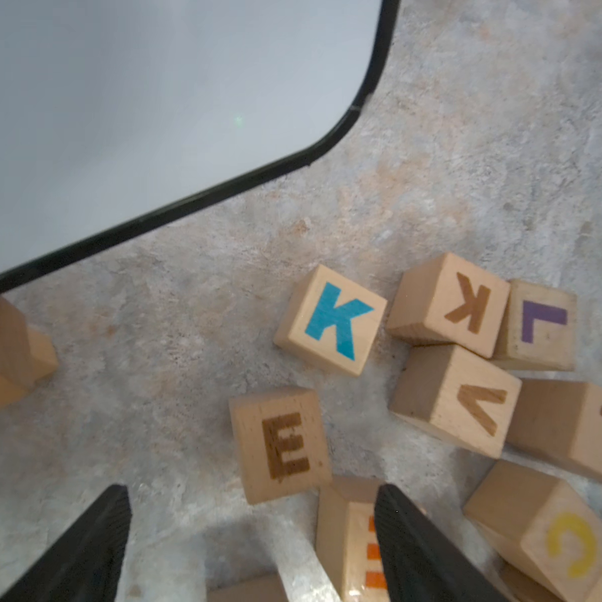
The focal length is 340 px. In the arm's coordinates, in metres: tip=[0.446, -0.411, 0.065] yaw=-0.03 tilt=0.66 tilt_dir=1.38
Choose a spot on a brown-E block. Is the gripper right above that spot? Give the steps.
Brown-E block: at (276, 419)
Spot straight below the gripper: (248, 477)
Offset right in the image: about 0.009 m
Offset up in the image: about 0.017 m
Image right, in the arm's axes = (cos(yaw), sin(yaw)) = (cos(-0.03), sin(-0.03)) = (1.000, -0.030)
Image up, in the arm's axes = (-sin(yaw), cos(yaw)) = (0.030, 1.000)
Move = offset right * image right + offset up * image up = 0.009 * (1.000, -0.030) + 0.017 * (0.030, 1.000) = (0.010, 0.017) m
Goal = tip + move = (0.446, -0.411) + (0.010, 0.017) = (0.456, -0.394) m
Length of the move = sqrt(0.010^2 + 0.017^2) = 0.01972 m
Lined up (within 0.02 m)? 0.01972 < 0.02, so yes
